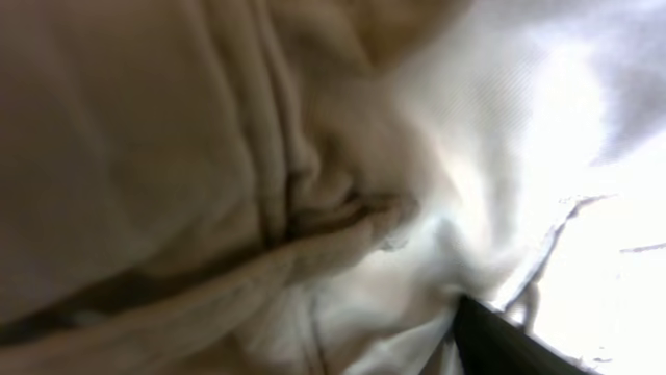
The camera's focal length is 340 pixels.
Query: Quick one: depth of the spot at pixel (403, 102), in mm? Digits only.
Result: 90
Query: As seen in the photo, which lies farther from the camera: the spot at pixel (163, 230) or the spot at pixel (563, 318)?
Result: spot at pixel (563, 318)
Query: From where this photo was taken, how far away is the spot at pixel (423, 49), in mm? Digits only.
Result: 86
Query: Range to the spot at pixel (207, 273), in mm? Digits only.
Result: 92
Query: How far does the camera sit from the spot at pixel (496, 141), in mm? Digits only.
Result: 101
Query: Estimate depth: the spot at pixel (262, 168). [mm] Digits only.
Result: 86
